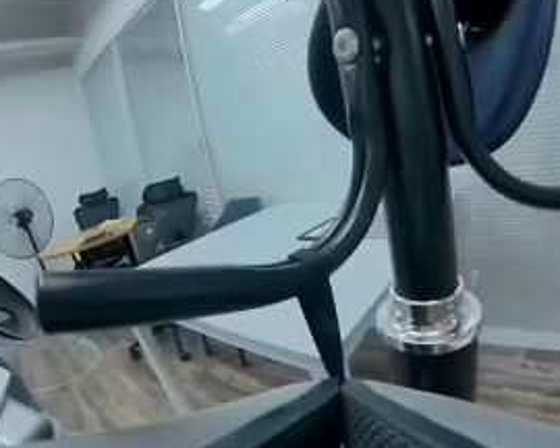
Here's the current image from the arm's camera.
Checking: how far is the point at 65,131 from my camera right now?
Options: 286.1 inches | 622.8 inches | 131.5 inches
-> 131.5 inches
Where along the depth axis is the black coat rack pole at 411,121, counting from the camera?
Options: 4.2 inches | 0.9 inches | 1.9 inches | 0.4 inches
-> 4.2 inches
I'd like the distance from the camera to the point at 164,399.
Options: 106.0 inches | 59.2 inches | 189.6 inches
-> 59.2 inches
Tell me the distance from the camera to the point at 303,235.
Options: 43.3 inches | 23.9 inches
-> 43.3 inches
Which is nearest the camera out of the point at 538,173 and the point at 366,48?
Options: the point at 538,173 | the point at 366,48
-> the point at 366,48
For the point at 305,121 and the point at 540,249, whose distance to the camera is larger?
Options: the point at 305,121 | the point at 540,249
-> the point at 305,121
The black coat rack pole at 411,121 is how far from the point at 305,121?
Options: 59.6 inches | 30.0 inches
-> 59.6 inches
